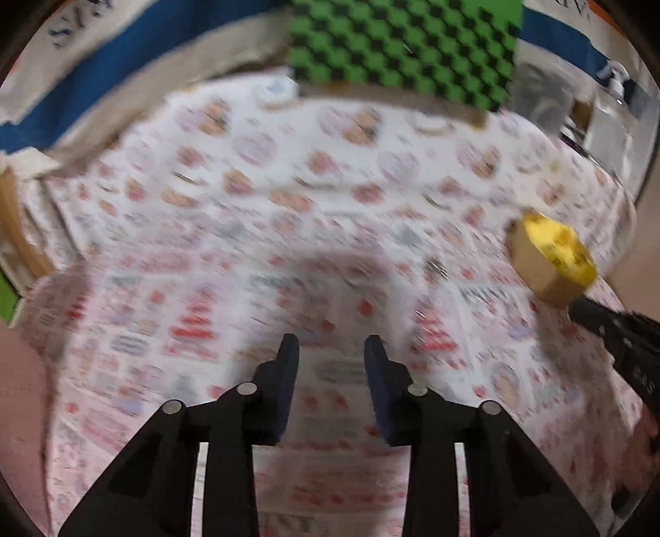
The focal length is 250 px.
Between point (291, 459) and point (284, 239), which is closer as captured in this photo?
point (291, 459)

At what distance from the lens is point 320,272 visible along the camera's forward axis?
20.1cm

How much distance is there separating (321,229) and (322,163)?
0.206 ft

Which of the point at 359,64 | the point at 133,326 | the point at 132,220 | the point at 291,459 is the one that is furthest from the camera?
the point at 132,220

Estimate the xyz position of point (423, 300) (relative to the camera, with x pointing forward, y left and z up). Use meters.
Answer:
(0.191, -0.075, -0.020)

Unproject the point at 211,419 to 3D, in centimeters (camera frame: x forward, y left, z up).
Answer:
(6.4, 3.7, -4.5)

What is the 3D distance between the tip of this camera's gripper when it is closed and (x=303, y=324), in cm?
4.1

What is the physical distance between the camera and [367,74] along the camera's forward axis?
0.454 feet

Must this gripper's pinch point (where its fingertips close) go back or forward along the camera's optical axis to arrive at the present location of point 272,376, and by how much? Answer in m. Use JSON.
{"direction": "back", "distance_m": 0.044}

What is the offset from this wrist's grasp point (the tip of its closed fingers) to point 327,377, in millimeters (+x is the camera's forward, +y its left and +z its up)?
(15, 0, -27)

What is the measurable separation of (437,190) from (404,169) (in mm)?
46

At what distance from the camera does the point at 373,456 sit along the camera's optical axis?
11.3 cm

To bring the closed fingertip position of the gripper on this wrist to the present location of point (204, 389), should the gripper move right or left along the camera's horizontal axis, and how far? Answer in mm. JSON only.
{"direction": "left", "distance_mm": 79}

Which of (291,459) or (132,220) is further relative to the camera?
(132,220)

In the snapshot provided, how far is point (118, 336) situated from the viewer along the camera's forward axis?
6.10 inches

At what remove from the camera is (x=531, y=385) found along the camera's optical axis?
137mm

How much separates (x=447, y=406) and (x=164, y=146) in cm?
28.8

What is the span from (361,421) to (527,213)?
1.011 ft

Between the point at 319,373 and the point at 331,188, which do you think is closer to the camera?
the point at 319,373

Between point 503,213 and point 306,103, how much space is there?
9.92 inches

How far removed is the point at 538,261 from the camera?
192mm

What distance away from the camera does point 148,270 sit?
0.203 m

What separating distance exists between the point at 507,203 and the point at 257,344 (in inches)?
11.82

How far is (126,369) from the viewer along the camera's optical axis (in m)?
0.138

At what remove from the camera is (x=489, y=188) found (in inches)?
8.79

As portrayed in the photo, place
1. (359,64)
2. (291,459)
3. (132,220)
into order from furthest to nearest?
(132,220), (359,64), (291,459)

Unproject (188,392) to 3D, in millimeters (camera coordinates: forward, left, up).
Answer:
(134, 91, -76)
